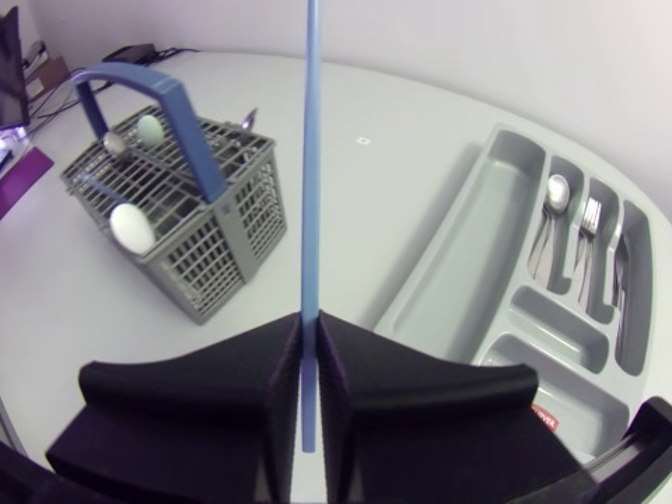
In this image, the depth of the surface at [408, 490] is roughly 3.1 cm.
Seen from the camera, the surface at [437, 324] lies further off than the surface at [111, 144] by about 6.8 cm.
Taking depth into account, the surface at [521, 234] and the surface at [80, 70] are 173.9 cm apart.
